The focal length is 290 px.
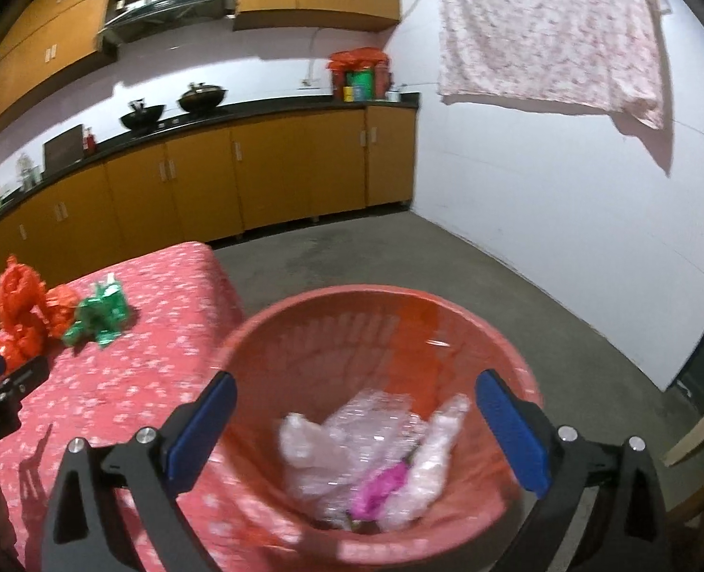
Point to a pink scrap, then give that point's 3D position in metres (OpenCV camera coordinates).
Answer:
[380, 489], at (0.029, 0.211, 0.250)

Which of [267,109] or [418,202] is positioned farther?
[418,202]

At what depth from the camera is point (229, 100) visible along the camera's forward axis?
5.258 feet

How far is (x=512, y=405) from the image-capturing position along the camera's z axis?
0.08 metres

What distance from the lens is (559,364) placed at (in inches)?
31.48

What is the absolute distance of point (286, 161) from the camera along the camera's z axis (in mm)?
1515

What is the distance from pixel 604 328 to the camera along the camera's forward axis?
0.87 m

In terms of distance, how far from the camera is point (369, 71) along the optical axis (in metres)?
1.65

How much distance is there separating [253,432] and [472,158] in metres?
1.57

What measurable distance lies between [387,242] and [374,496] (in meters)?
1.44

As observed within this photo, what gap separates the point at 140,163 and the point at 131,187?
0.14m

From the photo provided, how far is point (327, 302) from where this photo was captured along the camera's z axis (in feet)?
1.06

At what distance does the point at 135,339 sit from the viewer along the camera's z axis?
0.833 feet

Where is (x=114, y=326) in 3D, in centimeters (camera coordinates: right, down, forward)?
(-27.8, 4.5, 25.5)

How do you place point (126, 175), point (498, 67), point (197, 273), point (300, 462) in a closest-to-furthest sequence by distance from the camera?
1. point (300, 462)
2. point (197, 273)
3. point (498, 67)
4. point (126, 175)

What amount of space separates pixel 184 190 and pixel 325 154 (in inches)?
32.67

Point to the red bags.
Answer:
(21, 307)

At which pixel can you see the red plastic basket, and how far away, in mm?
(454, 311), 299 mm

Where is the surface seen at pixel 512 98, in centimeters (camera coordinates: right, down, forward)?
(72.6, -87.0, 98.4)

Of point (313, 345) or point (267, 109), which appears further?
point (267, 109)
